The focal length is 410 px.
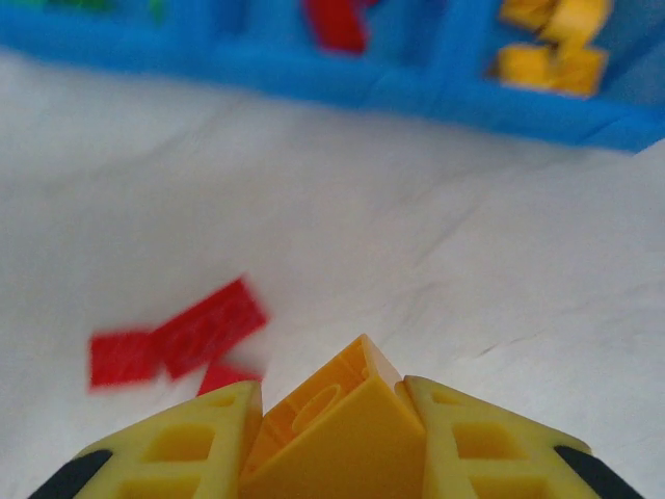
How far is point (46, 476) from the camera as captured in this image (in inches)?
8.80

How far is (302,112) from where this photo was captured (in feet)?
0.97

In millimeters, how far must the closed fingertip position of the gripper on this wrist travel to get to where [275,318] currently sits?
167

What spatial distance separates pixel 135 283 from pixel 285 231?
0.327 feet

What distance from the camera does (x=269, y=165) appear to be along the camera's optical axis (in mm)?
283

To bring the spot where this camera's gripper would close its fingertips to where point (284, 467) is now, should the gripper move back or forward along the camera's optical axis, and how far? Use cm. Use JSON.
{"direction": "back", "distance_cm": 2.3}

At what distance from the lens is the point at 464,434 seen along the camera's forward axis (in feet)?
0.23

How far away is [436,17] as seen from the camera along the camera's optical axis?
22.9cm

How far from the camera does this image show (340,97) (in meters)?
0.26

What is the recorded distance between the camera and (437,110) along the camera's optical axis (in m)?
0.27

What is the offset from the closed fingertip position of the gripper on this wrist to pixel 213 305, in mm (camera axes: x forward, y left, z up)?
(141, 66, 4)

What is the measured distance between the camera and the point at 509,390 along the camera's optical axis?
0.847 feet

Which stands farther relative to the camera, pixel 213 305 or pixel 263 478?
pixel 213 305

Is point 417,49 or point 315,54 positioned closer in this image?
point 315,54

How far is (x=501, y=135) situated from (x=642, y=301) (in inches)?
6.04

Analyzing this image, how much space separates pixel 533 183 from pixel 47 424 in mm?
351

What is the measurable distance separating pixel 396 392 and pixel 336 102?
0.23 m

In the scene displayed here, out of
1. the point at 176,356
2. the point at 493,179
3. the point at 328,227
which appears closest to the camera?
the point at 176,356

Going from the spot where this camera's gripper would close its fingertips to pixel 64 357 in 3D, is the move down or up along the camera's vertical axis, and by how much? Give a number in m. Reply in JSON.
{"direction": "down", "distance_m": 0.028}

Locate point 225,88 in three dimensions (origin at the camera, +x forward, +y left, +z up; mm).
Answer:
(296, 73, 118)

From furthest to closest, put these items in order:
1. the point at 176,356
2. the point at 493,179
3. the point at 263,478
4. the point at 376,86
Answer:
1. the point at 493,179
2. the point at 376,86
3. the point at 176,356
4. the point at 263,478

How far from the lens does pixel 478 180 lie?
294 millimetres

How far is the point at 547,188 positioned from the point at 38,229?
1.146 ft

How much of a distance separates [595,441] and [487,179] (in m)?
0.18

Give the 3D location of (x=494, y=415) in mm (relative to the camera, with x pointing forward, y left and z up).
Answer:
(72, -30, -29)

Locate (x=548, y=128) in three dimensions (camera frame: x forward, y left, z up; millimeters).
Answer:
(275, -150, 83)
